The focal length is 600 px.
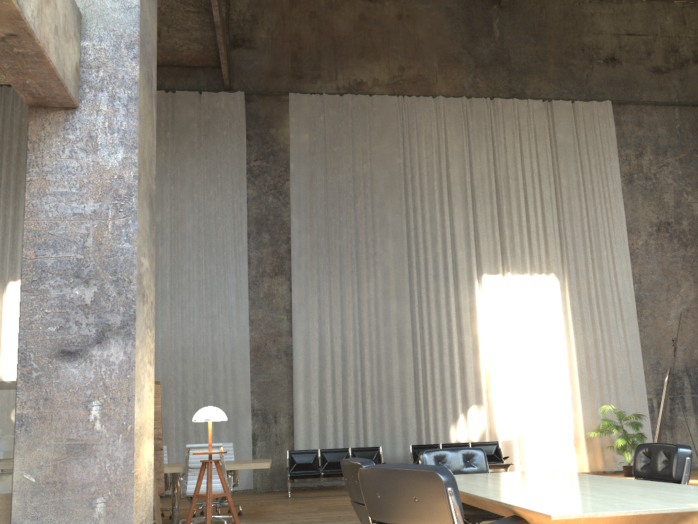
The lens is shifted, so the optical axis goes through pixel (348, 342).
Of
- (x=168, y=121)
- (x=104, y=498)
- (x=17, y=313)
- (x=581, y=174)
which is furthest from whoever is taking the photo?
(x=581, y=174)

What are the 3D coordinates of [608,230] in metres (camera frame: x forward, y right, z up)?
(13.78, 5.96, 2.59)

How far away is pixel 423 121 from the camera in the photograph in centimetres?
1366

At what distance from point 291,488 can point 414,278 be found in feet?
16.8

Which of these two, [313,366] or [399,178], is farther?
[399,178]

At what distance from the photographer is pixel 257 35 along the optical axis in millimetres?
13717

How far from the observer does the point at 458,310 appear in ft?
42.8

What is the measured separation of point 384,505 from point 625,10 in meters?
16.6

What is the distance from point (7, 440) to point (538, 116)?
91.8 feet

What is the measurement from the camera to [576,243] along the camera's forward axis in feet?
44.6

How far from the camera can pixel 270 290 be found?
12794 millimetres

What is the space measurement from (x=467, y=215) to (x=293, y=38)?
5.74m

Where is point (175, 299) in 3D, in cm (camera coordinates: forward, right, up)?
(1238, -359, 89)

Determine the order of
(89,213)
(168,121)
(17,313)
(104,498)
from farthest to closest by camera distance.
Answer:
(168,121)
(17,313)
(89,213)
(104,498)

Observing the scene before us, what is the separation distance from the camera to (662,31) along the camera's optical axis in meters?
15.0

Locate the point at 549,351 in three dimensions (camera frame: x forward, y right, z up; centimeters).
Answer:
(1310, 439, -19)

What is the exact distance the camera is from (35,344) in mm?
3817

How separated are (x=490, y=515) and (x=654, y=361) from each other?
1069 centimetres

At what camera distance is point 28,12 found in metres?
3.28

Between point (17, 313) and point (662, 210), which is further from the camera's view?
point (662, 210)

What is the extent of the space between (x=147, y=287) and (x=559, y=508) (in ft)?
10.4

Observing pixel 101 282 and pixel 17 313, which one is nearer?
pixel 101 282

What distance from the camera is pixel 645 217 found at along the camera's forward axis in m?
14.1
